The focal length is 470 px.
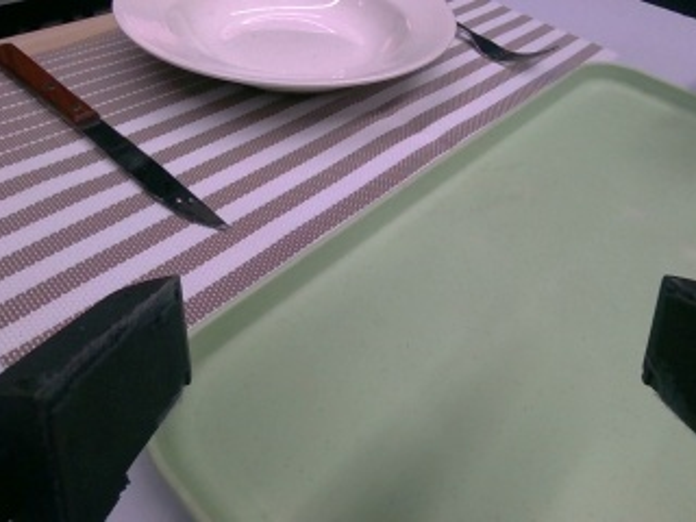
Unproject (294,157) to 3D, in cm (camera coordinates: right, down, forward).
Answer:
(-2.8, -5.5, 25.5)

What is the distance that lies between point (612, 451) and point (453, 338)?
66mm

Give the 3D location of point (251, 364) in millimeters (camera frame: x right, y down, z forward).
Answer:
(-35, 37, 172)

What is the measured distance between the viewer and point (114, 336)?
67 mm

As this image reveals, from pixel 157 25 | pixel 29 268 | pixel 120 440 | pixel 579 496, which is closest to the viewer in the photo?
pixel 120 440

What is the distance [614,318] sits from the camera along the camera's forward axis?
0.19 meters

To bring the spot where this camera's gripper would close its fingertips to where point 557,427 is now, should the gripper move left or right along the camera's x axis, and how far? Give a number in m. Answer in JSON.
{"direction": "right", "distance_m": 0.058}

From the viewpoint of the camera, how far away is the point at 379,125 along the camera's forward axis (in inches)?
11.05

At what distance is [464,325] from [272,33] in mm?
254

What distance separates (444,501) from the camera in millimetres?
145

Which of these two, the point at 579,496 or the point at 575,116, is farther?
the point at 575,116

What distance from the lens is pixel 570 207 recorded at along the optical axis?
23.8cm

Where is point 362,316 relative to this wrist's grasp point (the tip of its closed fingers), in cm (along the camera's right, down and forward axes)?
(-1.0, 1.4, 7.5)

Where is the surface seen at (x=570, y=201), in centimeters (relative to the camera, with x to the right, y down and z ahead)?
(11.7, -3.1, 24.1)

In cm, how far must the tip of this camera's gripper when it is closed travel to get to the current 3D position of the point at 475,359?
7.9

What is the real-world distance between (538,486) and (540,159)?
0.18 metres

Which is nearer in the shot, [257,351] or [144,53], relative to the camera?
[257,351]

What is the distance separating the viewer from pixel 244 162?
0.25 metres

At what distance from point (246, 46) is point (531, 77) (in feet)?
0.66

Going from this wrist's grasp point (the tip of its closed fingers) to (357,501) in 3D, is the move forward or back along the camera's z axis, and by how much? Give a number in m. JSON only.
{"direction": "forward", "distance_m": 0.031}

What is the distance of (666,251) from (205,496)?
0.743 ft

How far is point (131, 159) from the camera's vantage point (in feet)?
0.79

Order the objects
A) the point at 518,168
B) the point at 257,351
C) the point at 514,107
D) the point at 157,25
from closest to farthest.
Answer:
the point at 257,351, the point at 518,168, the point at 157,25, the point at 514,107

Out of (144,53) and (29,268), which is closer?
(29,268)

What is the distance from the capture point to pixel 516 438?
15.8 centimetres

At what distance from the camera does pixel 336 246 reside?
0.20m

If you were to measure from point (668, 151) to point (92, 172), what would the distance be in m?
0.33
